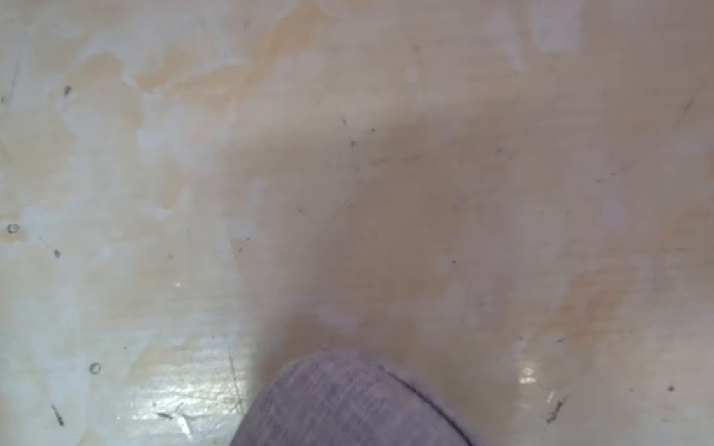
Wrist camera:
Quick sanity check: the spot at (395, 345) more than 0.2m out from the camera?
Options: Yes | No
No
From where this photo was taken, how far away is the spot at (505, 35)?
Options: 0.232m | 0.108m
0.108m
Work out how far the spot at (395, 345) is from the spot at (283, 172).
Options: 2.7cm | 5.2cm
5.2cm
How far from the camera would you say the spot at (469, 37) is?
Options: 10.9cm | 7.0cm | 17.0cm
10.9cm
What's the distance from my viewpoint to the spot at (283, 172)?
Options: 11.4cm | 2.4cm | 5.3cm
11.4cm
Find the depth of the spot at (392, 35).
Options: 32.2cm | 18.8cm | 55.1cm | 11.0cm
11.0cm
